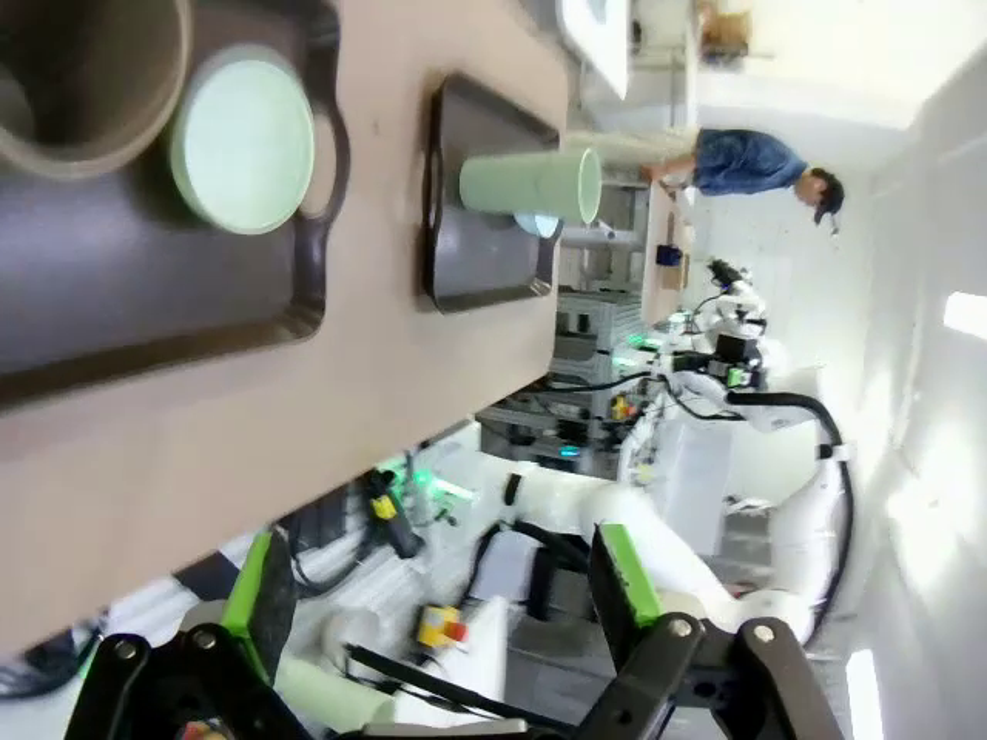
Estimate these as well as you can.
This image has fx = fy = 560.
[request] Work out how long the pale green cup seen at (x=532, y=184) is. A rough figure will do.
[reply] 18 centimetres.
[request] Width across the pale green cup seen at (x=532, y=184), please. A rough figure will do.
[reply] 8 centimetres.
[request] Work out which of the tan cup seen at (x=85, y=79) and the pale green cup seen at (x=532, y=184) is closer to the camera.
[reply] The tan cup.
